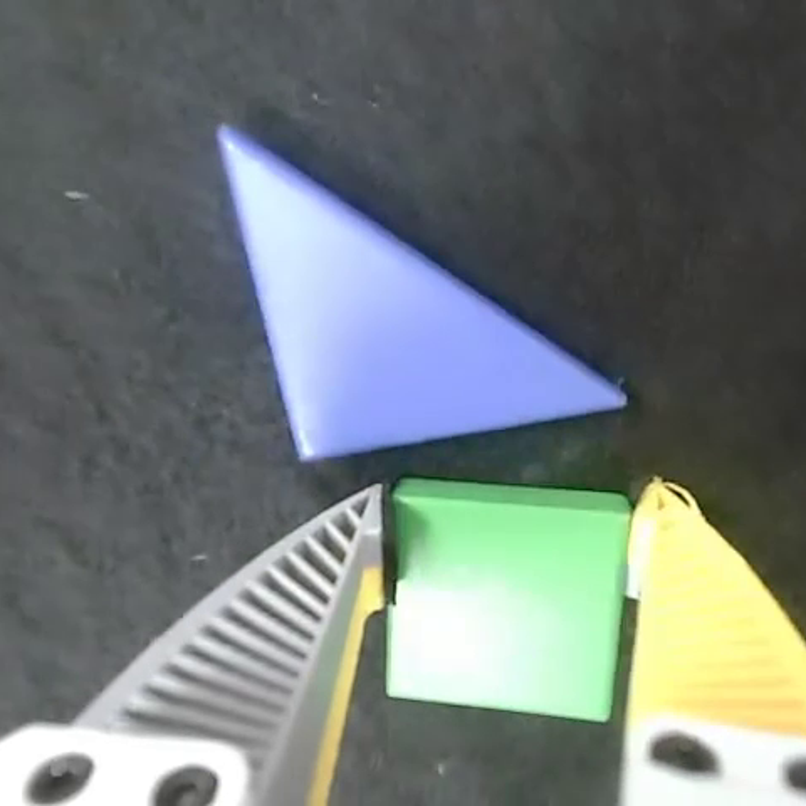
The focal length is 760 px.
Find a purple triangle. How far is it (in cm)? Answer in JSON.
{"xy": [387, 336], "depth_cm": 10.6}
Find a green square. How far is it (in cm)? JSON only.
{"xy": [502, 607], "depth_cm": 11.1}
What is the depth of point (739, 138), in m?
0.096
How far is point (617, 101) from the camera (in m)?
0.096
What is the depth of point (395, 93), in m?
0.099
